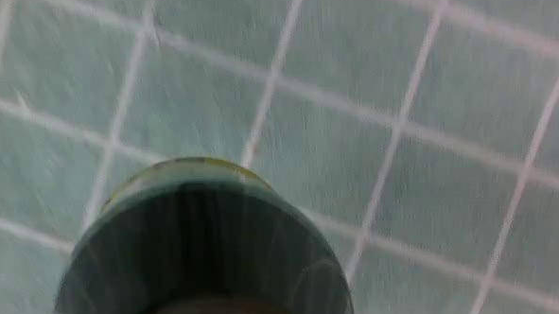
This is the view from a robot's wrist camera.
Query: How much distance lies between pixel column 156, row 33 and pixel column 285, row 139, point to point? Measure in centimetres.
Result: 6.0 cm
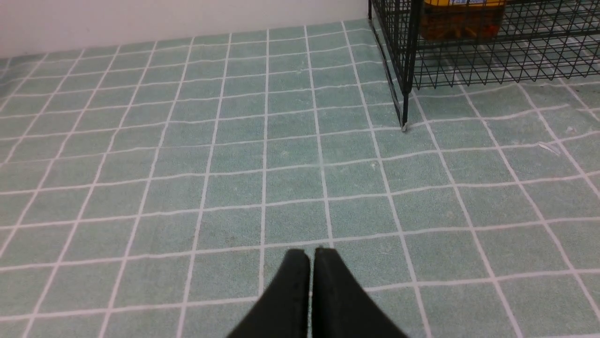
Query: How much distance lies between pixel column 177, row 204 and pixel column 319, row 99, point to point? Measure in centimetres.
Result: 17.8 cm
